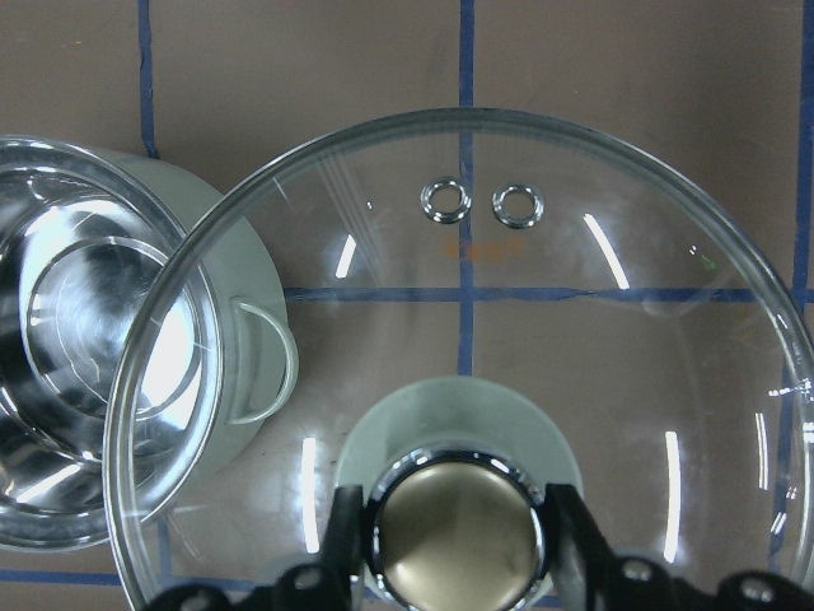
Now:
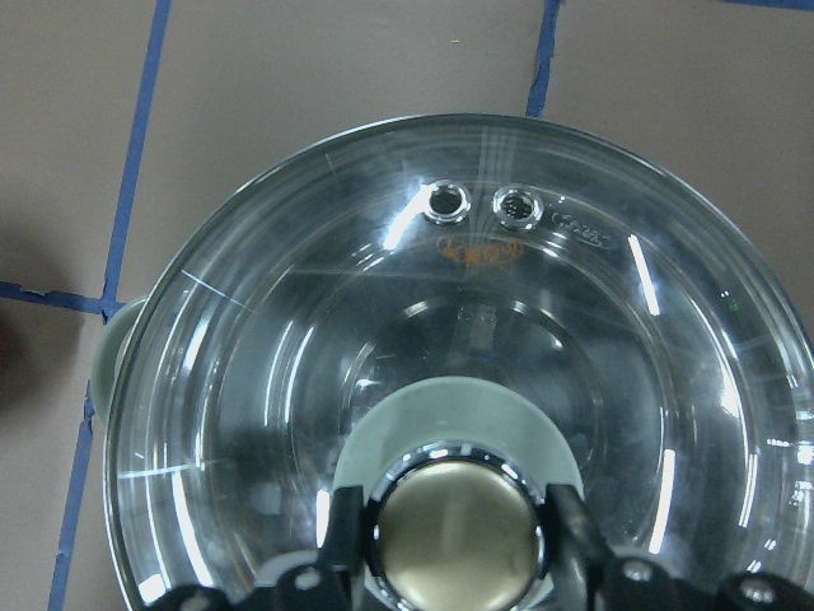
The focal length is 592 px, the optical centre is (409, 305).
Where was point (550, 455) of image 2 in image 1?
moved
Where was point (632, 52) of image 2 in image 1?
[207, 30]
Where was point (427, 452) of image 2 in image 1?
moved
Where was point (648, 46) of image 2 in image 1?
[217, 23]
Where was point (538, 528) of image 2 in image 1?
moved
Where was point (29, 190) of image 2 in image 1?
out of view
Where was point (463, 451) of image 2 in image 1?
moved
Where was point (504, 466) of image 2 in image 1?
moved
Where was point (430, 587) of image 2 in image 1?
moved
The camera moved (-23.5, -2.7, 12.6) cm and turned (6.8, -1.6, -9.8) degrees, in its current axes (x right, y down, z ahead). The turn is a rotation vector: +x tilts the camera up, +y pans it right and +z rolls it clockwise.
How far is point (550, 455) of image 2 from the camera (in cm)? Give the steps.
Match in image 1: it moved, so can't triangulate
Estimated depth ≈ 16.5 cm
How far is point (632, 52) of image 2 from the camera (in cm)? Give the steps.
Match in image 1: (207, 30)
Lens distortion: small
Corrected for the turn = (207, 30) rotated by (-6.8, 1.6, 9.8) degrees = (275, 86)
Shift in x = 275 - 632 = -357 px
Pixels from centre = 275 - 409 = -134 px
Depth = (focal length × move right - pixels from centre × move ahead) / shift = (592 × (-23.5) - (-134) × 12.6) / (-357) = (-13912 - (-1688.4)) / (-357) = -12223.6 / (-357) = 34.2 cm
